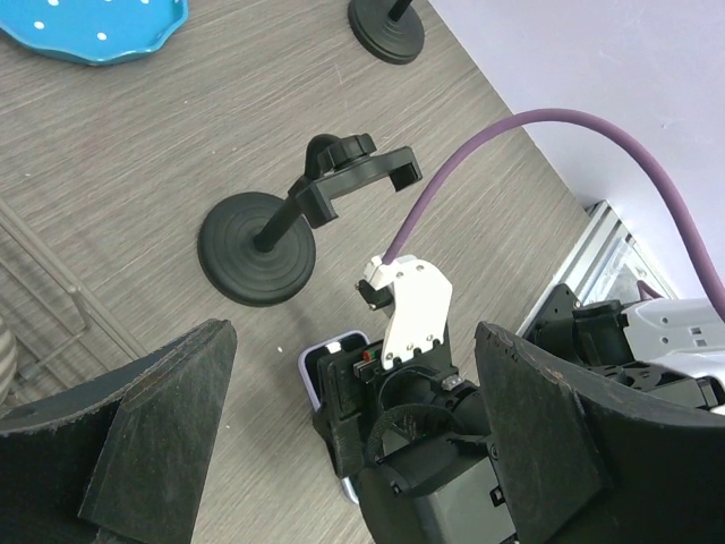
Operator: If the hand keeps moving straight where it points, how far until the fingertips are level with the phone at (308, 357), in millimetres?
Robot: That'd be 126 mm.
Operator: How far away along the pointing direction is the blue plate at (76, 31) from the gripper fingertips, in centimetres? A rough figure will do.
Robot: Approximately 34 cm.
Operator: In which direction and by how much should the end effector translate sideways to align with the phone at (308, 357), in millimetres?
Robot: About 47 mm left, I think.
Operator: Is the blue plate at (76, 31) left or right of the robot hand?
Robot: Easy: left.
